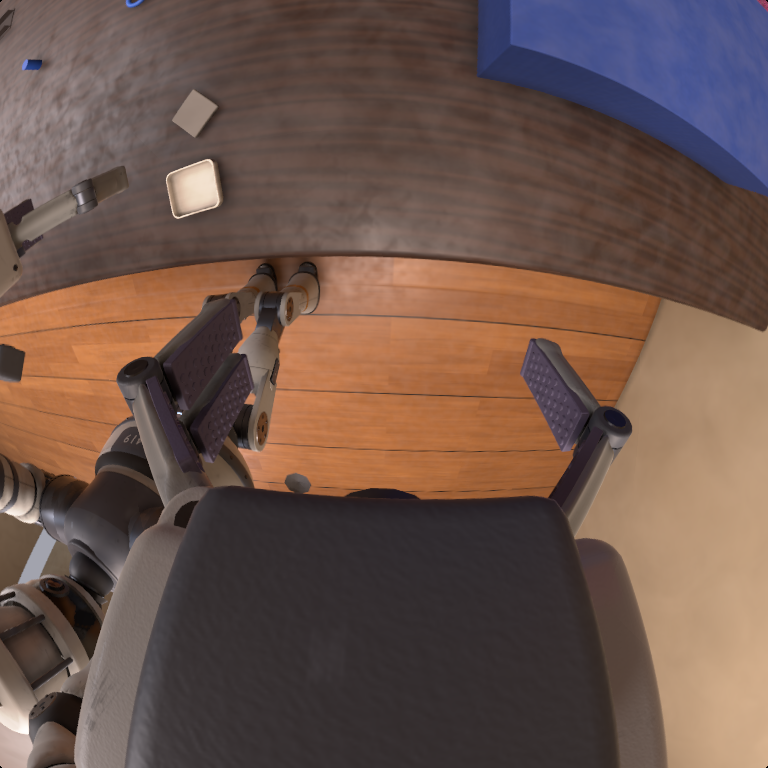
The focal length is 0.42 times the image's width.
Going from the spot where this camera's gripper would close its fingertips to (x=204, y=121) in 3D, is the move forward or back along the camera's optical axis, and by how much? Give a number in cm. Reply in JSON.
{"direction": "forward", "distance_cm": 12.6}

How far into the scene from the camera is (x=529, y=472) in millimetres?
1863

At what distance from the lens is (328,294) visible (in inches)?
47.92

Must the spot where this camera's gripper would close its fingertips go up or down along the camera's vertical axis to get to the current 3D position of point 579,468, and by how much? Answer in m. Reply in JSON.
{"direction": "down", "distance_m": 0.036}

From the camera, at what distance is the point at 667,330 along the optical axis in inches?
43.50

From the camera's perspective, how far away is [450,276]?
45.73 inches

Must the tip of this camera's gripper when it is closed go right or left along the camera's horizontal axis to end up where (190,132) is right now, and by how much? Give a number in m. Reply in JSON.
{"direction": "left", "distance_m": 0.237}

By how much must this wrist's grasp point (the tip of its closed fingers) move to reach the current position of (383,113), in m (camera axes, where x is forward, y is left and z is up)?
(0.141, 0.001, 0.283)

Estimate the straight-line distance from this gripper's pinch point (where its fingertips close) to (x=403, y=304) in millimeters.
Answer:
1146

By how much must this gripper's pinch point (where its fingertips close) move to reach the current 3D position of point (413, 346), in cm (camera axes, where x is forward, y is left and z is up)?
(121.8, -12.2, 14.2)

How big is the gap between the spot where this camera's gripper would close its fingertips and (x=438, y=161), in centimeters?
30.0

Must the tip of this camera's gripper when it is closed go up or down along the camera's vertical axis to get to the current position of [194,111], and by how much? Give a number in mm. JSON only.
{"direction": "up", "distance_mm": 314}

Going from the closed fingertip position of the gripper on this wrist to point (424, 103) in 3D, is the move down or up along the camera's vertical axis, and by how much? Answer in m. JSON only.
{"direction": "up", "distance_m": 0.293}

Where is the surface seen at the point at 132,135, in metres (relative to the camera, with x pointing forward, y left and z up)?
(0.253, 0.340, 0.336)

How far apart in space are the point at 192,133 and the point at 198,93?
0.179 ft

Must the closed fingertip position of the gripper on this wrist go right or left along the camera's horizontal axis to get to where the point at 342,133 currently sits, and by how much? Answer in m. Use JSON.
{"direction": "left", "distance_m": 0.047}

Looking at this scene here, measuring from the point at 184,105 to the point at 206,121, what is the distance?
45 millimetres

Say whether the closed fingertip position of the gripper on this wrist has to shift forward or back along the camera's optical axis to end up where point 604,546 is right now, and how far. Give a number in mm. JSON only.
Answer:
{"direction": "back", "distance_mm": 93}

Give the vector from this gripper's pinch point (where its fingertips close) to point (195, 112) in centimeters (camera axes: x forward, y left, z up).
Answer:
(11.7, 22.8, 31.3)

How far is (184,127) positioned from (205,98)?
0.045 meters
